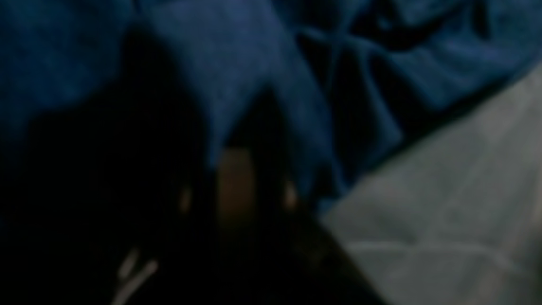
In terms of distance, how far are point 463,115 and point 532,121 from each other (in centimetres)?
6.9

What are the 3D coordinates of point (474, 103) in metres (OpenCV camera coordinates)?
(0.100, -0.023, 0.272)

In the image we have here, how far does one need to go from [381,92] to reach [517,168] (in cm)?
12.8

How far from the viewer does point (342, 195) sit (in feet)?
0.638

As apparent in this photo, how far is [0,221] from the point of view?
115 millimetres

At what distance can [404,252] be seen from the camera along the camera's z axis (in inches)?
8.73

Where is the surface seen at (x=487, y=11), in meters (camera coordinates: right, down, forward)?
(0.104, -0.067, 0.274)

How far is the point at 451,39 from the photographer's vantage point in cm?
25.3

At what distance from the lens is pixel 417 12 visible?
0.235 m

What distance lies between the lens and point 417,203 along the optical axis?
0.234 meters

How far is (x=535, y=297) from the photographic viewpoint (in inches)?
11.09

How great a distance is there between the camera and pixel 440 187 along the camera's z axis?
0.247 metres

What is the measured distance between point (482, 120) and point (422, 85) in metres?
0.067

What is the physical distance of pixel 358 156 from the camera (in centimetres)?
19.7

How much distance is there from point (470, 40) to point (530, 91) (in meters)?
0.075

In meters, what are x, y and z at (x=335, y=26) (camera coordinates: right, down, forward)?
(0.023, -0.044, 0.197)

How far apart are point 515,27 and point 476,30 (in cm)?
3.7

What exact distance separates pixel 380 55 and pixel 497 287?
5.33 inches
